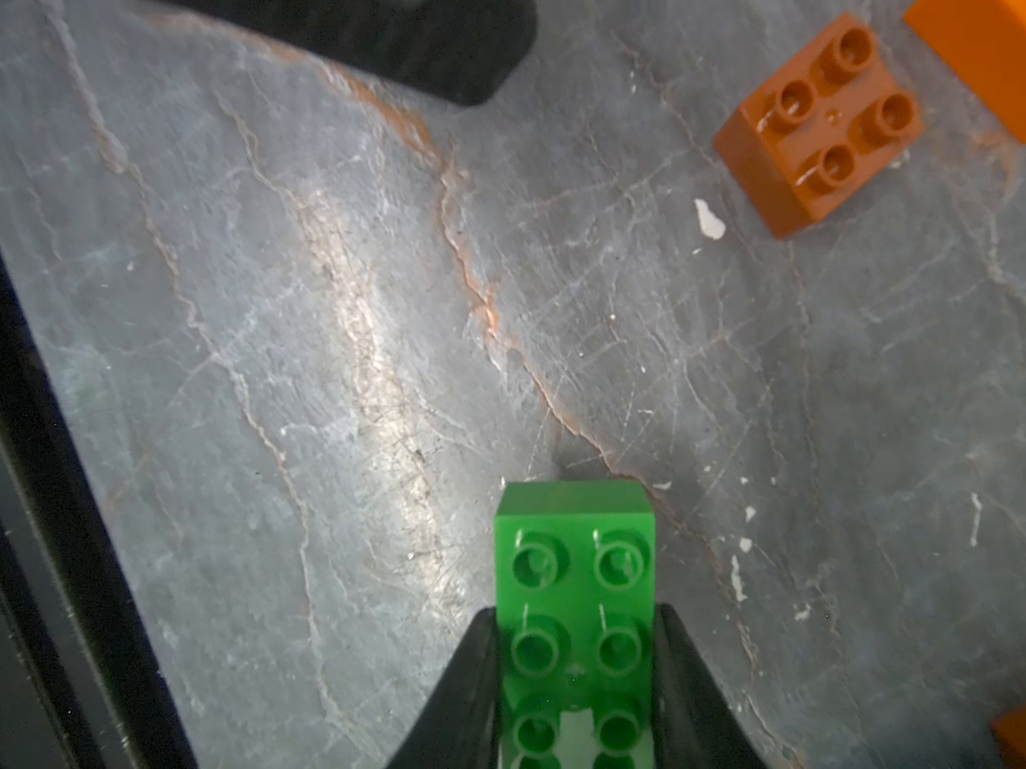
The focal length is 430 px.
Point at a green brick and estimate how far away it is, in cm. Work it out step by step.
Pixel: (574, 530)
Edge pixels: (497, 624), (651, 624)
Size in pixels = 651 − 497 = 154 px
True size ≈ 2.9 cm
Distance = focal length × true size ÷ size in pixels = 430 × 2.9 ÷ 154 = 8.1 cm
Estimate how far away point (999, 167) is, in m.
0.120
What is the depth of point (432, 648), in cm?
12.9
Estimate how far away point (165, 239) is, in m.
0.117
